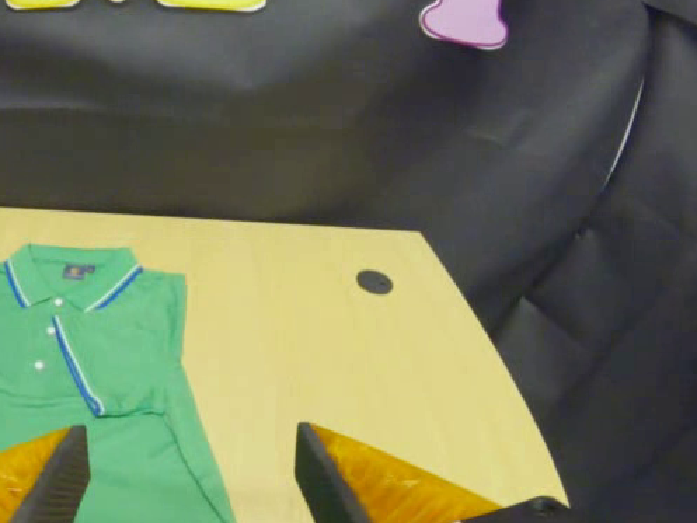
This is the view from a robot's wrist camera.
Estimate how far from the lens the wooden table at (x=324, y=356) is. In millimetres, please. 502 mm
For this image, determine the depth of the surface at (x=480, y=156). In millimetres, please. 739 mm
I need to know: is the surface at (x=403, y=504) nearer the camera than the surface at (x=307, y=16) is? yes
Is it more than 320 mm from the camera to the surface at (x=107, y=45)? yes
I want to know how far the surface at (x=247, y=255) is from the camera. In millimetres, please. 627 mm
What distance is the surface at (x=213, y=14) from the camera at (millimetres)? 484 mm
